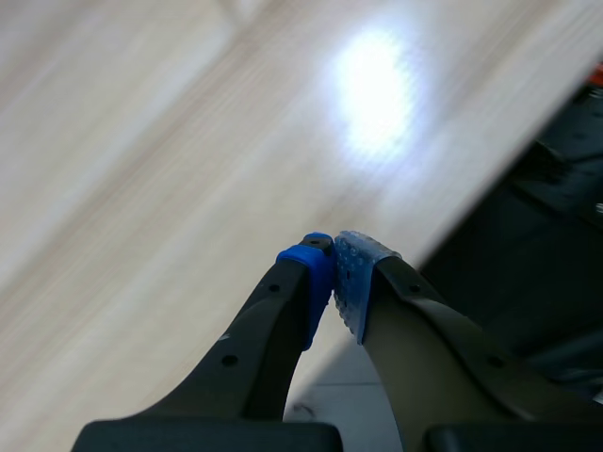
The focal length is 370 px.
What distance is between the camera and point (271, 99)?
24.4cm

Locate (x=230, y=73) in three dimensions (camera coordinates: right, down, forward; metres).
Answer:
(-0.053, -0.114, 0.263)

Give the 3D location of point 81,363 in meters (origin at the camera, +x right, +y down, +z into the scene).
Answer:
(-0.142, 0.082, 0.233)

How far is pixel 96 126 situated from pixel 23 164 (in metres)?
0.08

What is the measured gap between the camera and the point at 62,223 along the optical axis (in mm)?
276

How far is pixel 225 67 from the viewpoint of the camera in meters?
0.27

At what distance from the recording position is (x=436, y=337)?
0.227 feet

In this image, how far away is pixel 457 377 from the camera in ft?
0.21

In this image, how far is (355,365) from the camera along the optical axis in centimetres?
18.3

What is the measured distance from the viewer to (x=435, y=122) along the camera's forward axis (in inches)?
7.96

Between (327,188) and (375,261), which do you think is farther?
(327,188)

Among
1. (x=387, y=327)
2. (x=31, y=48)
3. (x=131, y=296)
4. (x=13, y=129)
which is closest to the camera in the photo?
(x=387, y=327)

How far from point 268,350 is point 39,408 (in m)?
0.25

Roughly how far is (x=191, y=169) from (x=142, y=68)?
0.12m

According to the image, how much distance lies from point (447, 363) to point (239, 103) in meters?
0.23

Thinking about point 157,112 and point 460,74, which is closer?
point 460,74

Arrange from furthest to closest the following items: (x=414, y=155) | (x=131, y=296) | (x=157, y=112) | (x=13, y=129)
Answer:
1. (x=13, y=129)
2. (x=157, y=112)
3. (x=131, y=296)
4. (x=414, y=155)

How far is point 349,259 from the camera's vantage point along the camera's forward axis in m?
0.11

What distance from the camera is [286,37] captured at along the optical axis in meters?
0.26

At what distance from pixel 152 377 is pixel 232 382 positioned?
0.18 meters

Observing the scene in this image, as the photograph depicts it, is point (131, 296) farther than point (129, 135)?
No

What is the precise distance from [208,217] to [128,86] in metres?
0.15

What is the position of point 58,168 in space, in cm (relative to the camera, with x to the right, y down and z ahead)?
(-19.9, -5.3, 29.6)
